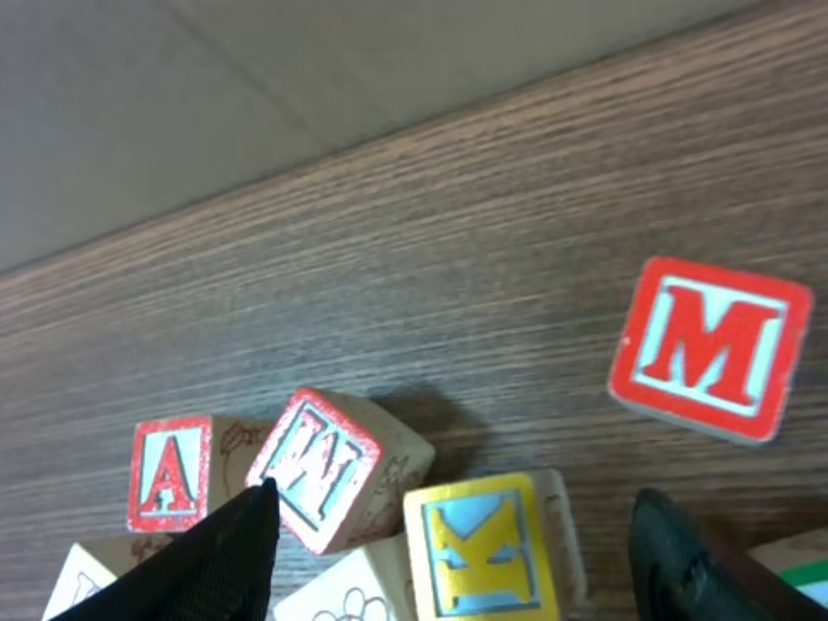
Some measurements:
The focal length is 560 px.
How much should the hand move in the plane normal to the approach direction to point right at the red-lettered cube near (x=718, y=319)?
52 millimeters right, 23 millimeters up
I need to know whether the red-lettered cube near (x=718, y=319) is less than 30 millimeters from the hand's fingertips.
no
